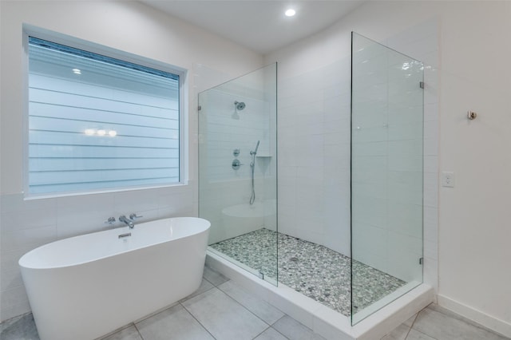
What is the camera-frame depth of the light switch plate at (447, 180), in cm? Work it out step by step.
Edges: (448, 171), (448, 187)
Physical size across the line of sight ≈ 13.0 cm
Apparent size = 187 − 171 = 16 px
Focal length ≈ 230 px
Distance from the camera = focal length × physical size ÷ apparent size = 230 × 13.0 ÷ 16 = 186.9 cm
